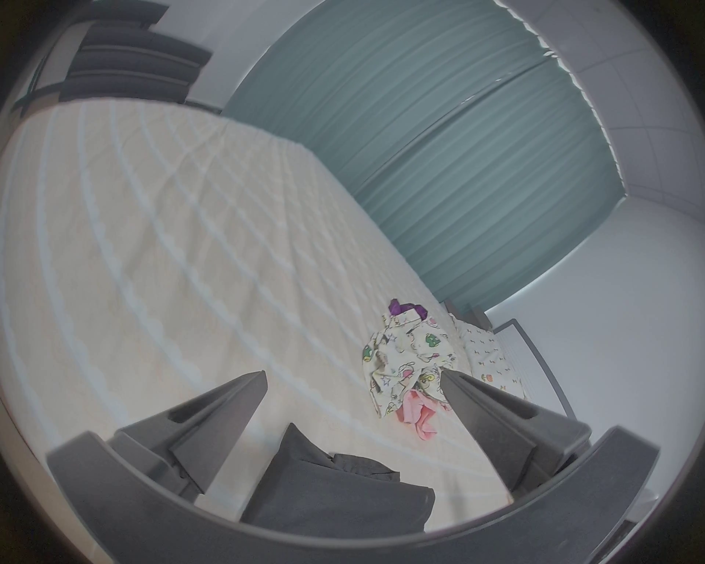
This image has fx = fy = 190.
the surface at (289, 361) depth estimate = 9 inches.
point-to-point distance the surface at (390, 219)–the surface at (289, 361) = 57 inches.
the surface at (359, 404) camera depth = 11 inches.
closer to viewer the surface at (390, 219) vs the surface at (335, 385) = The surface at (335, 385).
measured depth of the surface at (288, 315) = 11 inches.
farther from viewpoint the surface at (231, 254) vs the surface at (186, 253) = The surface at (231, 254).
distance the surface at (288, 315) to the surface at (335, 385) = 5 inches.
